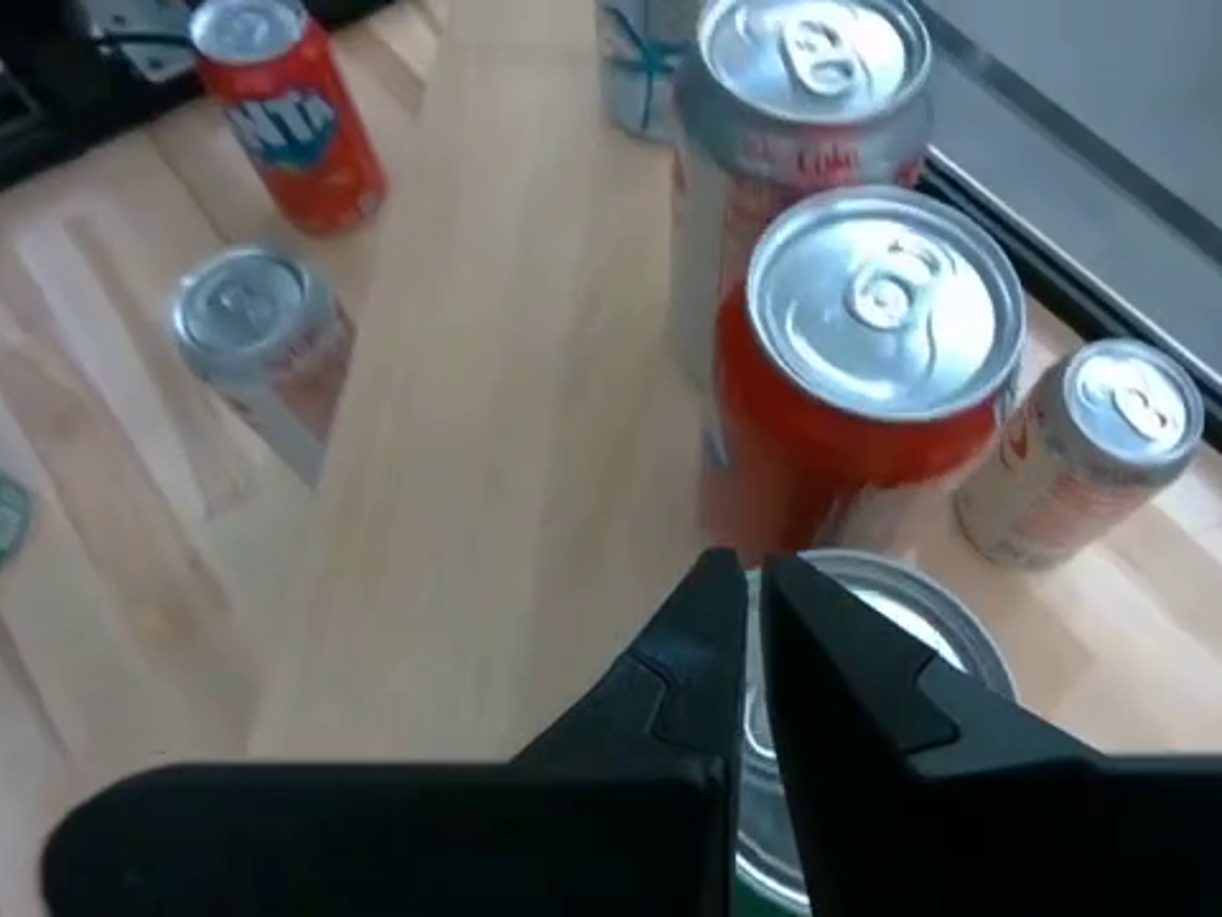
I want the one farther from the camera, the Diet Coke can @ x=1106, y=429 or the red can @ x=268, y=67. the red can
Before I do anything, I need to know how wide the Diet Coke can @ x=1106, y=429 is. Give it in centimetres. about 6.2 centimetres
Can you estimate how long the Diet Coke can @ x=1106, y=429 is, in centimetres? about 12.3 centimetres
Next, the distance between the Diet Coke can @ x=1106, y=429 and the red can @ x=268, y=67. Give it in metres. about 0.410 metres
